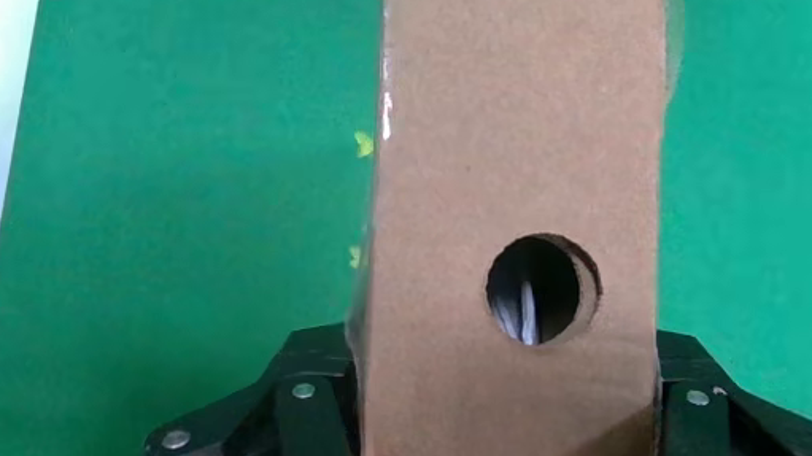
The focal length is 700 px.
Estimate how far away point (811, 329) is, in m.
0.371
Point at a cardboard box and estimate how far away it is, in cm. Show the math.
Position in the image: (525, 81)
Edges: (370, 251), (656, 260)
Apparent size = sqrt((656 - 370)^2 + (260 - 251)^2) = 286 px
Real size ≈ 4.9 cm
Distance = focal length * real size / apparent size = 700 * 4.9 / 286 = 12.0 cm
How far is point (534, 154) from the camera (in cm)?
11.9
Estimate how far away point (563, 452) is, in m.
0.119
